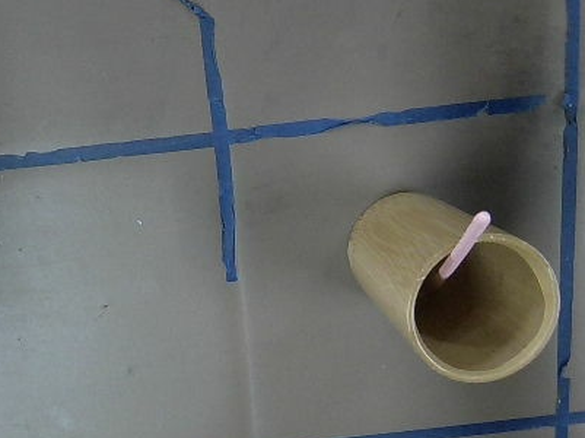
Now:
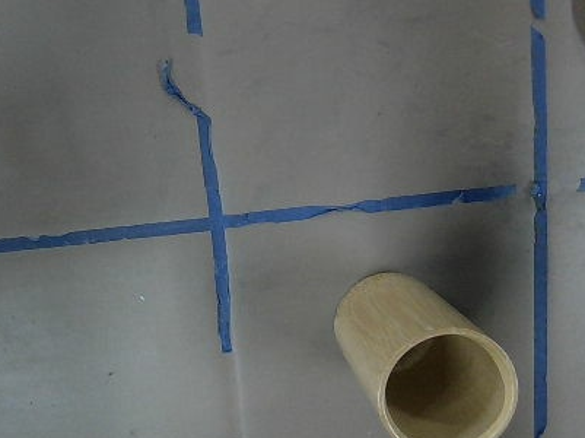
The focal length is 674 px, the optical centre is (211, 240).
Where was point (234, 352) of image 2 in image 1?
[239, 281]
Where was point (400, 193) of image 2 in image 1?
[420, 104]
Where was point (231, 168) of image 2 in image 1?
[236, 76]
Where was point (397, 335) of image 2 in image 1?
[427, 245]
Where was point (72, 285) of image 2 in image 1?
[62, 208]
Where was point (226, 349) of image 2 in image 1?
[231, 278]
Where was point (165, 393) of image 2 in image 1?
[165, 326]
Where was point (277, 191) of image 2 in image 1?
[287, 103]
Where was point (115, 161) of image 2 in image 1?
[109, 68]
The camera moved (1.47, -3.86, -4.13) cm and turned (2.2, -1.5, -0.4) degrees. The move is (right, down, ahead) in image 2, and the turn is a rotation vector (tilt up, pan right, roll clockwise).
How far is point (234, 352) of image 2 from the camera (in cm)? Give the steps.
Same point in image 1: (239, 281)
Lens distortion: small
Corrected for the turn = (239, 281) rotated by (-2.2, 1.5, 0.4) degrees = (256, 307)
Shift in y = 307 - 352 = -45 px
Pixels from centre = 307 - 240 = 67 px
Depth = (focal length * move down - pixels from centre * move ahead) / shift = (674 * (-3.86) - 67 * (-4.13)) / (-45) = (-2601.64 - (-276.71)) / (-45) = -2324.93 / (-45) = 51.7 cm
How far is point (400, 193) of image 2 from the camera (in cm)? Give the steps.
Same point in image 1: (420, 104)
Lens distortion: small
Corrected for the turn = (420, 104) rotated by (-2.2, 1.5, 0.4) degrees = (439, 131)
Shift in y = 131 - 193 = -62 px
Pixels from centre = 131 - 240 = -109 px
Depth = (focal length * move down - pixels from centre * move ahead) / shift = (674 * (-3.86) - (-109) * (-4.13)) / (-62) = (-2601.64 - 450.17) / (-62) = -3051.81 / (-62) = 49.2 cm
